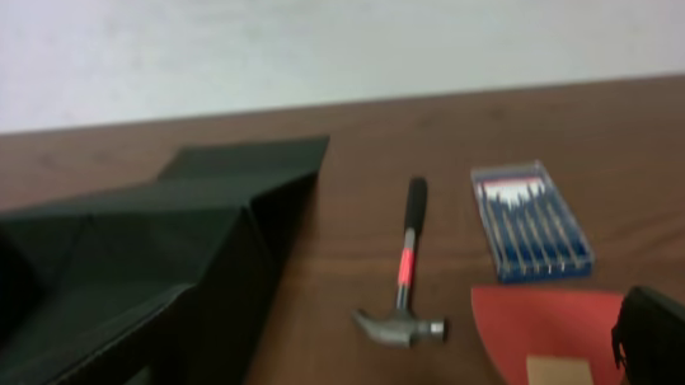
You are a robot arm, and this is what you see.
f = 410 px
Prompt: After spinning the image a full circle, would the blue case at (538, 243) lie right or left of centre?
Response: right

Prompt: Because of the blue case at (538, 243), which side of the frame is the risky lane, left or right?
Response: right

